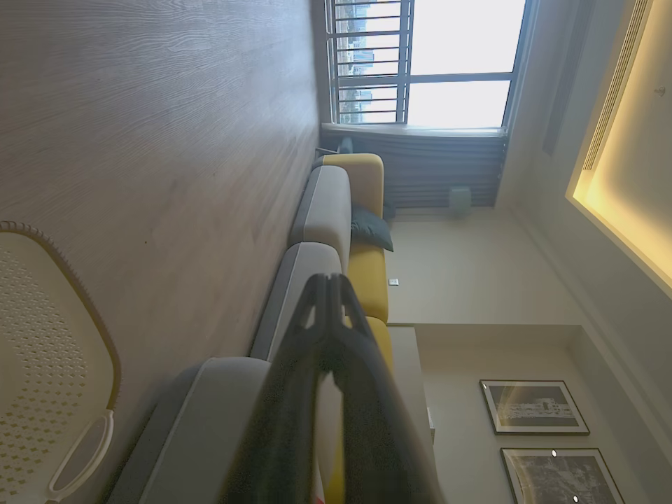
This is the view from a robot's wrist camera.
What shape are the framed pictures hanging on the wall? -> The framed pictures are rectangular.
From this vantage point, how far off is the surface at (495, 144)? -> 371 centimetres
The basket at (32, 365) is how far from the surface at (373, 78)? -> 385 centimetres
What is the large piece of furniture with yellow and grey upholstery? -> It is a sofa.
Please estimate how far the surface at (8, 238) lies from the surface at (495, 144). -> 413 centimetres
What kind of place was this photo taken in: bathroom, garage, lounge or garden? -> Lounge
